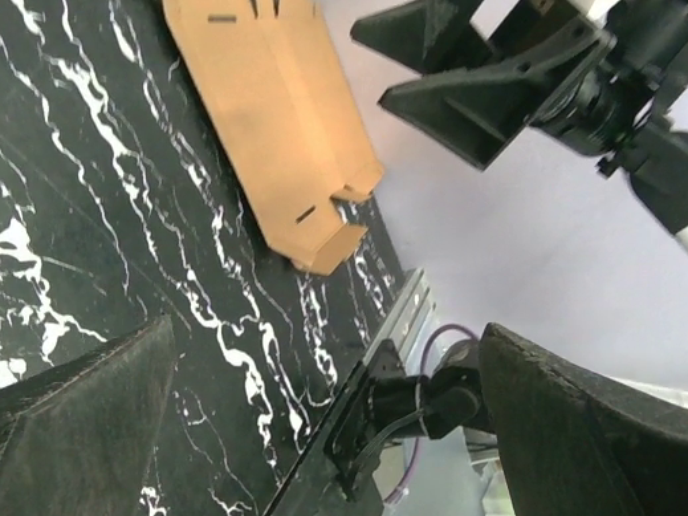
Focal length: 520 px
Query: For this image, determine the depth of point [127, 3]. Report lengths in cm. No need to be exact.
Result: approximately 37 centimeters
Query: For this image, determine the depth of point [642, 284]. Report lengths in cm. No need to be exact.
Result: approximately 69 centimeters
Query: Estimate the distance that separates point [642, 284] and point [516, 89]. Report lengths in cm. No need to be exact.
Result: approximately 50 centimeters
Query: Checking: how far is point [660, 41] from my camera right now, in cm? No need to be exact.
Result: approximately 36 centimeters
